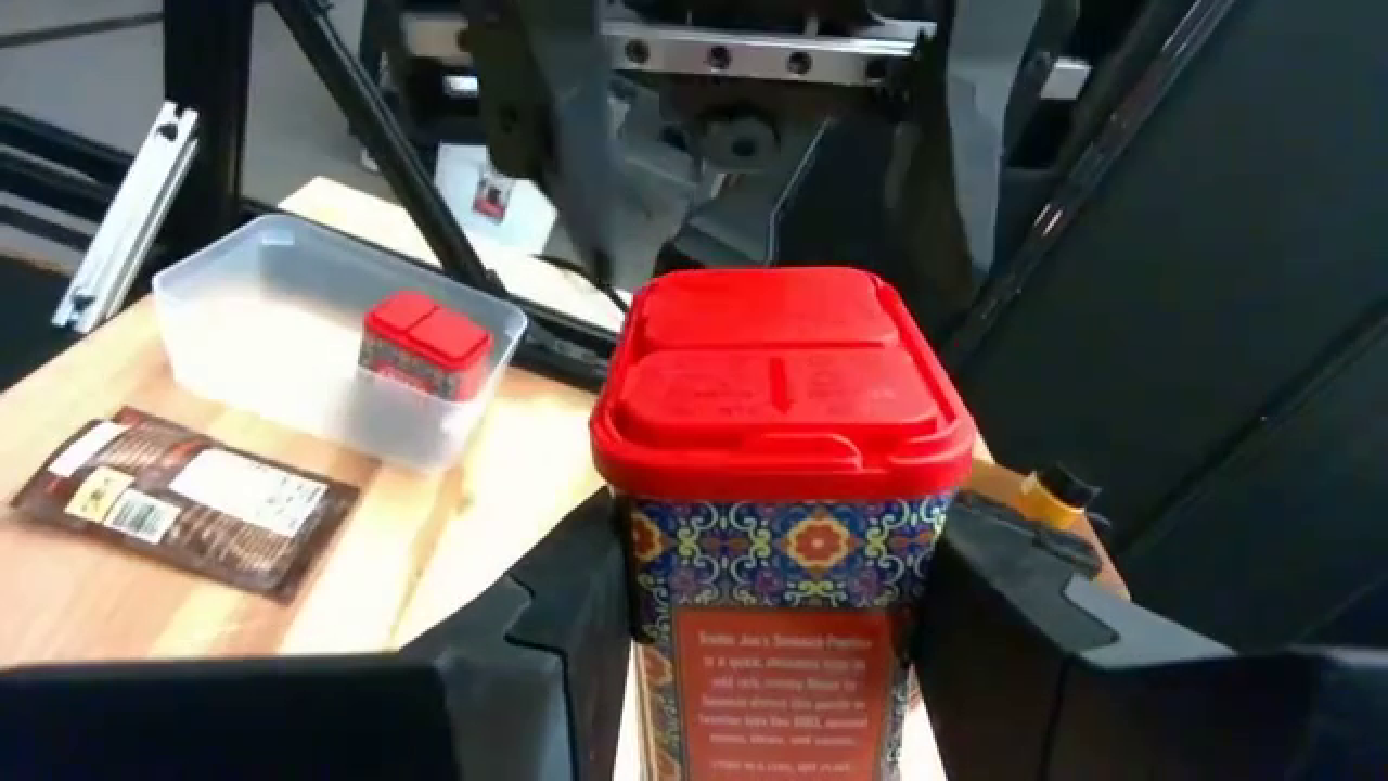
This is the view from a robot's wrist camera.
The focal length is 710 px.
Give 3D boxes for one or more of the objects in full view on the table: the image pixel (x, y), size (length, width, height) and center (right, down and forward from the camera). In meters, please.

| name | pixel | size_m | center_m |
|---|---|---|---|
| brown food package | [163, 489] | [0.123, 0.069, 0.022] | [-0.246, 0.052, 0.352] |

